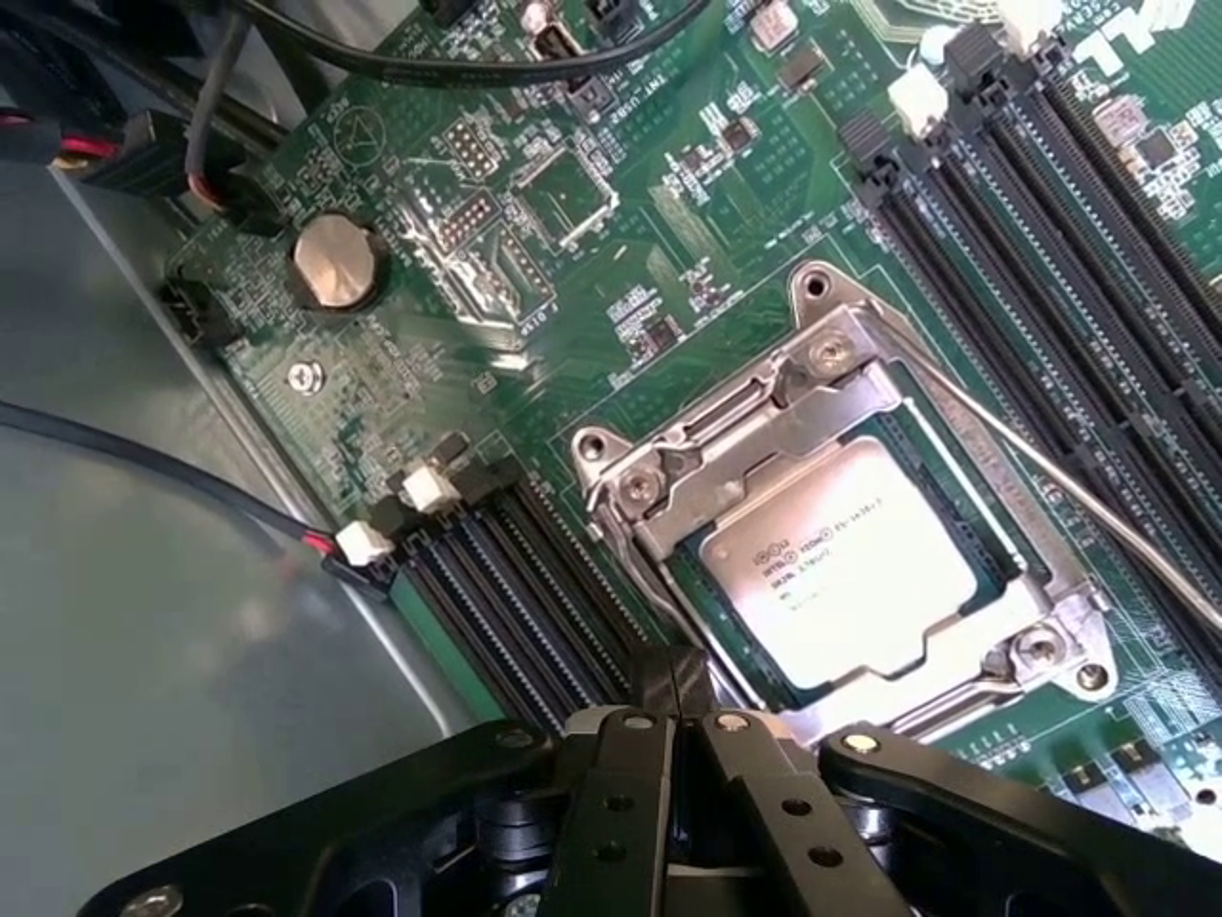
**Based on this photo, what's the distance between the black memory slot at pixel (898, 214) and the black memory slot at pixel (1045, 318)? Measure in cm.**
3.3 centimeters

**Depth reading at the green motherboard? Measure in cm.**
15.8 centimeters

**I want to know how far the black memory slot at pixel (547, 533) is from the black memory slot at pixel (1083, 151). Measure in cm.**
12.5 centimeters

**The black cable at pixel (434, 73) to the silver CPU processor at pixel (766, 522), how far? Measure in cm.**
10.2 centimeters

